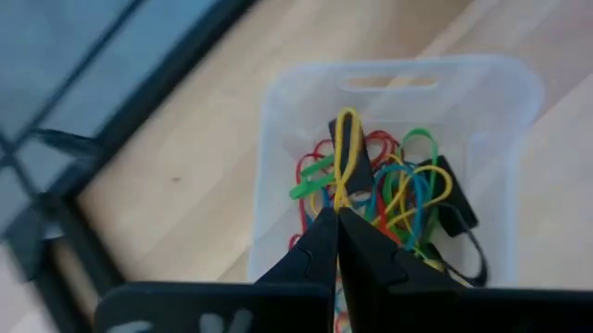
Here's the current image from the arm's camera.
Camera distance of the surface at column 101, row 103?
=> About 11.9 in
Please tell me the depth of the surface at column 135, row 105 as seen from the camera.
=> About 11.2 in
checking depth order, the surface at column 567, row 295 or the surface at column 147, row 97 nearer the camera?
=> The surface at column 567, row 295
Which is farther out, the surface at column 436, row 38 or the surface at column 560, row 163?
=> The surface at column 436, row 38
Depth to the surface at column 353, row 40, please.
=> About 9.9 in
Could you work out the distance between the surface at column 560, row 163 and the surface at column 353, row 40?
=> About 6.9 in
